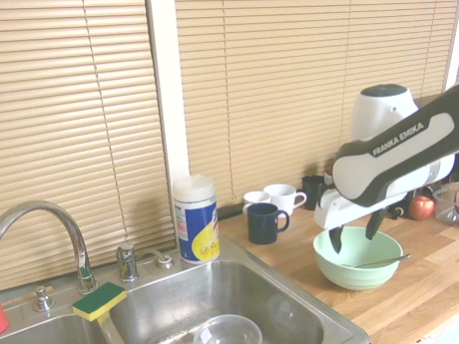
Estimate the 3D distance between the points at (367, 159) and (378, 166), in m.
0.019
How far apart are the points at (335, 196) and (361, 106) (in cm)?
16.3
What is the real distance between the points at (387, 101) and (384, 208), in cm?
26.7
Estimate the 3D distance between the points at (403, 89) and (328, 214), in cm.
23.9
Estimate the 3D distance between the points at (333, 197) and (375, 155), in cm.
18.5
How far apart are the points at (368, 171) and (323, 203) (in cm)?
18.2
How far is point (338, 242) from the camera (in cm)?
79.5
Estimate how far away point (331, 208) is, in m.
0.714
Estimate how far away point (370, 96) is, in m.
0.614
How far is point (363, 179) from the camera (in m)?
0.552
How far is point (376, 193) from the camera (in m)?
0.548
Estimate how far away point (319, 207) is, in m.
0.732
